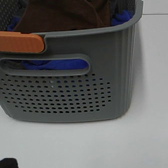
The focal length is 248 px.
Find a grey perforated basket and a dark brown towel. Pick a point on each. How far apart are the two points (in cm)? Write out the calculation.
Grey perforated basket: at (67, 90), depth ≈ 37.6 cm
Dark brown towel: at (67, 15), depth ≈ 47.6 cm
Gap in the image plane ≈ 15.3 cm
Depth gap = 47.6 - 37.6 = 10.0 cm
Distance = sqrt(gap in the image plane^2 + depth gap^2) = sqrt(15.3^2 + 10.0^2) = 18.3 cm
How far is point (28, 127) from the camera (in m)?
0.444
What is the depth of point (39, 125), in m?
0.445
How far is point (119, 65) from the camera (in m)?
0.349
